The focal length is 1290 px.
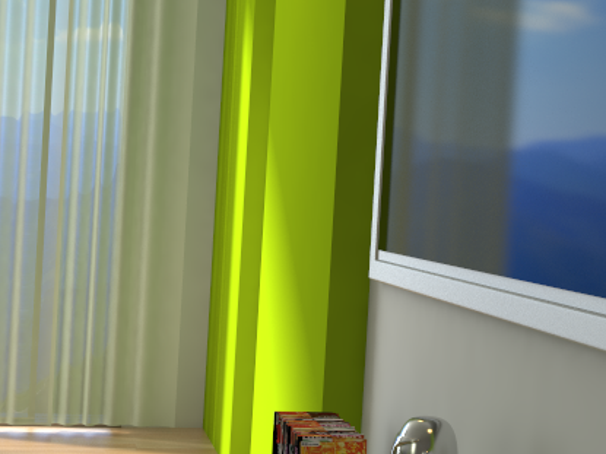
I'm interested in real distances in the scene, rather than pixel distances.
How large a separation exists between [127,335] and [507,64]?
11.6ft

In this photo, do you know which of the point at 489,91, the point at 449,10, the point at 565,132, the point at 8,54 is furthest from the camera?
the point at 8,54

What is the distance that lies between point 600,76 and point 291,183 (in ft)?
6.73

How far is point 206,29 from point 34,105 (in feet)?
2.64

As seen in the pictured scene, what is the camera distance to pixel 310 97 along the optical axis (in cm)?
355

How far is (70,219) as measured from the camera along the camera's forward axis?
213 inches

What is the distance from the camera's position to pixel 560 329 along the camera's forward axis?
1.88 meters

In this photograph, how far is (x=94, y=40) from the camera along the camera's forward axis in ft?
17.7

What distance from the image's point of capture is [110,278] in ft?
17.9

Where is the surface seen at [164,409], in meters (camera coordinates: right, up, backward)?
(-0.58, -0.76, -5.48)

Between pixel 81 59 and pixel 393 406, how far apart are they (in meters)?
2.92

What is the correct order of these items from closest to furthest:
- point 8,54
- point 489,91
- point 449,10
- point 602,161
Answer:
point 602,161 → point 489,91 → point 449,10 → point 8,54

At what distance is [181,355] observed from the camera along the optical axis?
562cm

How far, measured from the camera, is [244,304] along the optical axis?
4757 millimetres

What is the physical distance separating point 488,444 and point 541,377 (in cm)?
28

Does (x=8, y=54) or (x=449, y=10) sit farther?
(x=8, y=54)

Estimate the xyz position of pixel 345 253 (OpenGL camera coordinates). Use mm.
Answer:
(105, -65, -3182)

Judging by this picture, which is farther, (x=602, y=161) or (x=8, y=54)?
(x=8, y=54)

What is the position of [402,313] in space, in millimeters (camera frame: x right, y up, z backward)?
(222, -192, -2878)

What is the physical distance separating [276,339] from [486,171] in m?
1.74

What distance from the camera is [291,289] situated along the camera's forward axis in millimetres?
3687

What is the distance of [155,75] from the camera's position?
17.8 ft

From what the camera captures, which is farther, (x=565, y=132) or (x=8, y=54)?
(x=8, y=54)
